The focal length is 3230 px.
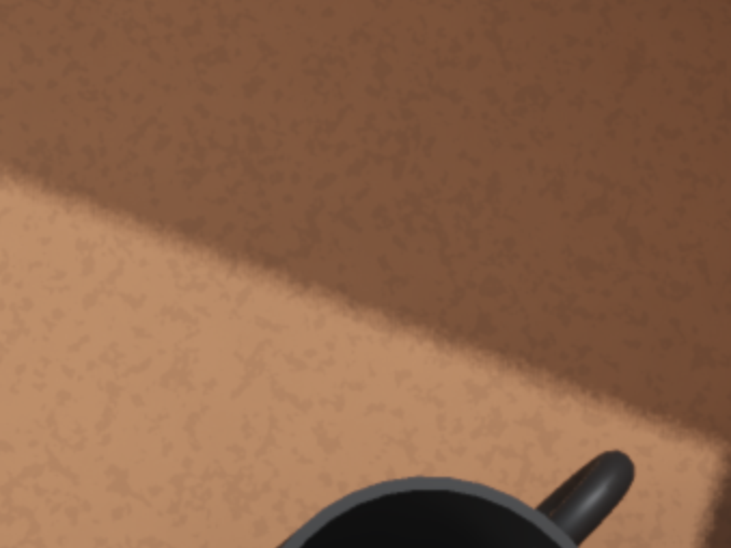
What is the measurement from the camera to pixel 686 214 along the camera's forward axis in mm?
853

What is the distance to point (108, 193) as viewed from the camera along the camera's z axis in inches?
32.17

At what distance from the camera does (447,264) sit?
2.735ft

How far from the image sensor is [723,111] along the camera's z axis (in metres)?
0.863

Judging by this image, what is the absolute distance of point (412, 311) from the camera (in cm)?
82.8

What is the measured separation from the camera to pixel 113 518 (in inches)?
31.35

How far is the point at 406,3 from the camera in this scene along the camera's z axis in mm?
849

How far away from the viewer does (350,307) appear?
0.824 meters

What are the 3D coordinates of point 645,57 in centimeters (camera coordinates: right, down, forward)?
(7.5, -5.8, 86.2)

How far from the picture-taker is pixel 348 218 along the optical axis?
83.0 centimetres

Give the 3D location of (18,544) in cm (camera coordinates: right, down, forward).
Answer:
(-8.4, 6.6, 78.9)
